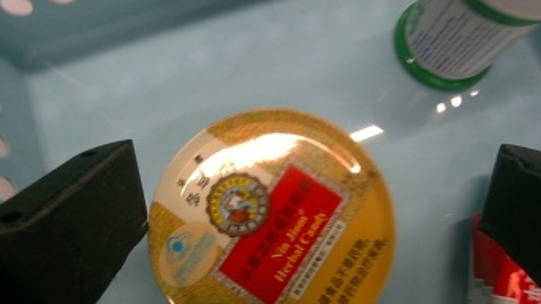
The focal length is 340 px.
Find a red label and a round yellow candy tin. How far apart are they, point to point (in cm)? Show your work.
Red label: pixel (263, 262), depth ~ 9.6 cm
Round yellow candy tin: pixel (271, 217), depth ~ 9.7 cm
Offset in the image plane ~ 1.2 cm
Depth offset = 9.7 - 9.6 = 0.1 cm
Straight-line distance = sqrt(offset in the image plane**2 + depth offset**2) = sqrt(1.2**2 + 0.1**2) = 1.2 cm
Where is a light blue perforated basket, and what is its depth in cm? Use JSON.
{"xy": [87, 70], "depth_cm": 13.0}
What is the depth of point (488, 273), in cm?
10.5
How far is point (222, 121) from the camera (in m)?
0.102
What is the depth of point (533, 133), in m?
0.130
